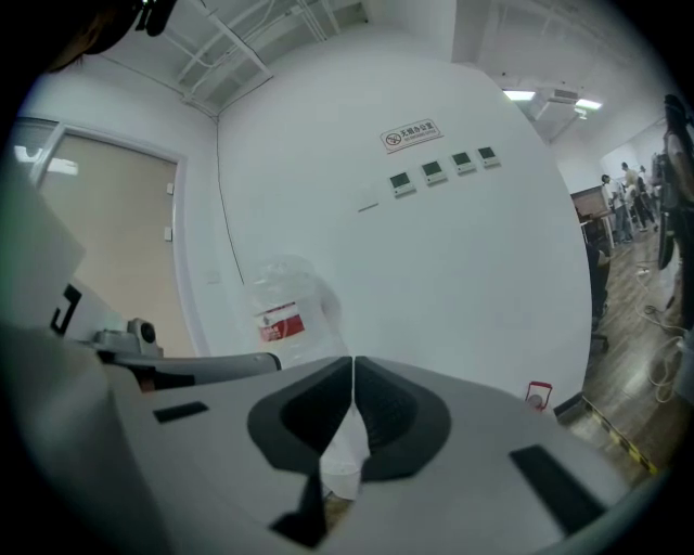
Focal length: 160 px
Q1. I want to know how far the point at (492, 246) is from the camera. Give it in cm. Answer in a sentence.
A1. From the lens, the point at (492, 246) is about 48.7 centimetres away.

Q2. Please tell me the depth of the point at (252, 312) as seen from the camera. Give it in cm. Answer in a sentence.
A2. The point at (252, 312) lies at roughly 51.1 centimetres from the camera.

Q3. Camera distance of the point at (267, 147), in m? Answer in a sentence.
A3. Relative to the camera, the point at (267, 147) sits at a depth of 0.763 metres.

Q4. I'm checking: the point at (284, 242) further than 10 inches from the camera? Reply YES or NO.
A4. YES

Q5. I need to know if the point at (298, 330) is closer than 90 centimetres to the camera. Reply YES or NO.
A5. YES

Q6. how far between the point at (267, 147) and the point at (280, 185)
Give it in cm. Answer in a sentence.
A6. The distance separating the point at (267, 147) and the point at (280, 185) is roughly 32.9 centimetres.

